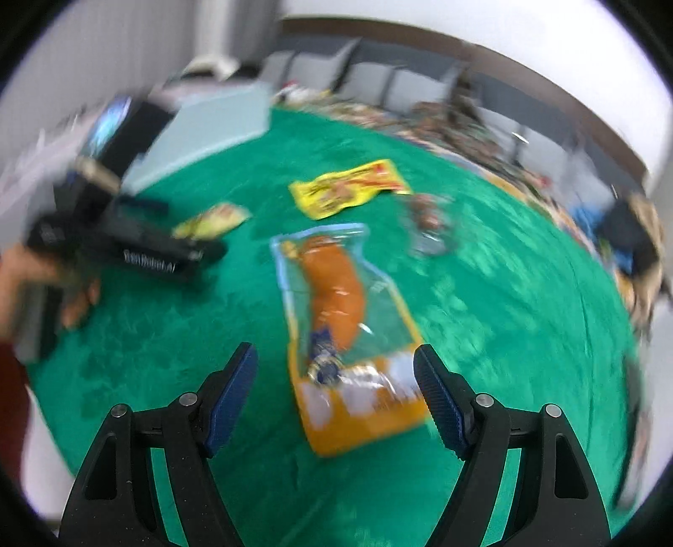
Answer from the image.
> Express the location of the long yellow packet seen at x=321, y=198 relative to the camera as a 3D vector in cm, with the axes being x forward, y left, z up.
(28.1, 1.3, 9.1)
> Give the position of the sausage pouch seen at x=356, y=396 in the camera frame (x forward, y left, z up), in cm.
(14.7, -1.4, -7.1)
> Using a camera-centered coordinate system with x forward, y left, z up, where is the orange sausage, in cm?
(18.1, -0.3, -1.1)
